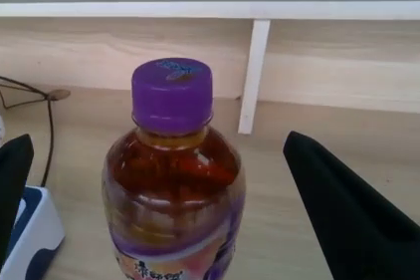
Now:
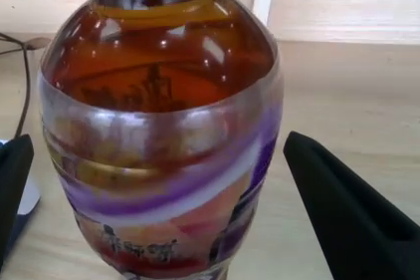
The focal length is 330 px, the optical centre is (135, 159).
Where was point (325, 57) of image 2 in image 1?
[310, 118]
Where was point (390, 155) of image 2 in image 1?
hidden
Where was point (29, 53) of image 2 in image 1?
[52, 103]
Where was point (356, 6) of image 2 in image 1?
[335, 78]
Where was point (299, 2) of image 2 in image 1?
[286, 72]
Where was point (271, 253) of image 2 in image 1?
out of view
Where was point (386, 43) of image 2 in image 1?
[362, 108]
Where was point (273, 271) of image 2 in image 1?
out of view
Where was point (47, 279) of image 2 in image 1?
out of view
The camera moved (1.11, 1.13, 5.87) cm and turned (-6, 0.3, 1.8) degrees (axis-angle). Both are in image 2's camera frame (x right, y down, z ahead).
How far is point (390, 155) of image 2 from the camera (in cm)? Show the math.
Same point in image 1: hidden, so can't triangulate
Depth by eye ≈ 28.4 cm
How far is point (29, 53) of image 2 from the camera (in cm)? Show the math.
Same point in image 1: (52, 103)
Lens distortion: small
With the camera's turn undone = (52, 103) rotated by (6, -0.3, -1.8) degrees = (46, 69)
Parallax in x = 46 - 29 = 17 px
Pixels from centre = 46 - 135 = -89 px
Depth = (focal length × move right - pixels from centre × move ahead) / parallax = (330 × 1.11 - (-89) × 5.87) / 17 = (366.3 - (-522.43)) / 17 = 888.73 / 17 = 52.3 cm
